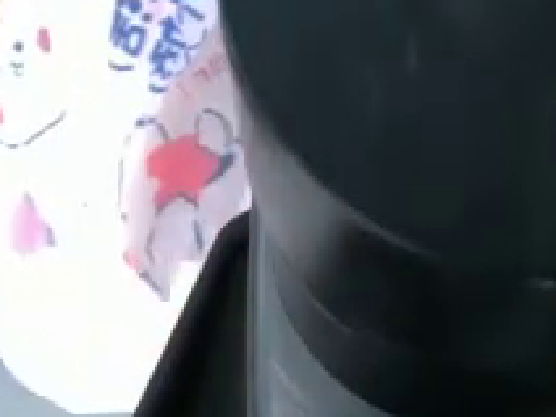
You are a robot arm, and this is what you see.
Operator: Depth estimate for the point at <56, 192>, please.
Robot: 412 millimeters
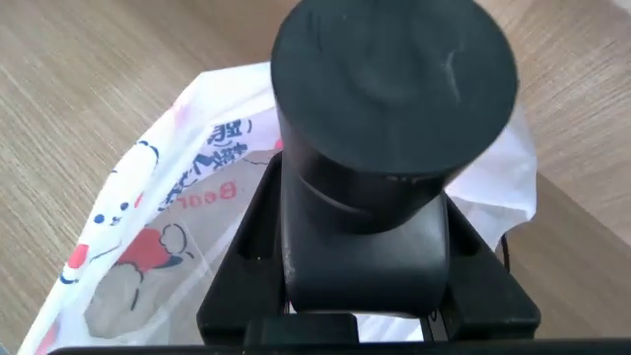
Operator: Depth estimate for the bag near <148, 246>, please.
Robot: 276 millimeters
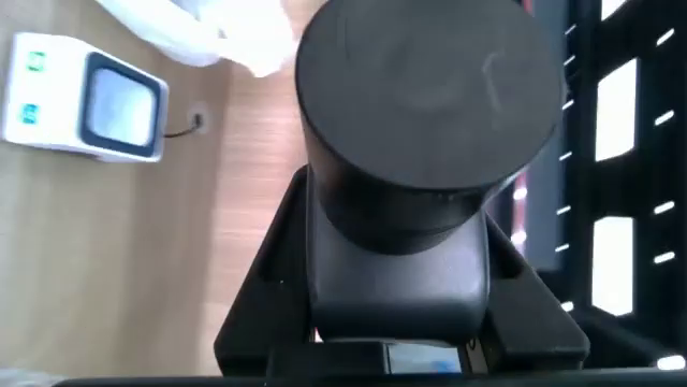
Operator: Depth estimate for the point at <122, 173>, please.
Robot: 424 millimeters
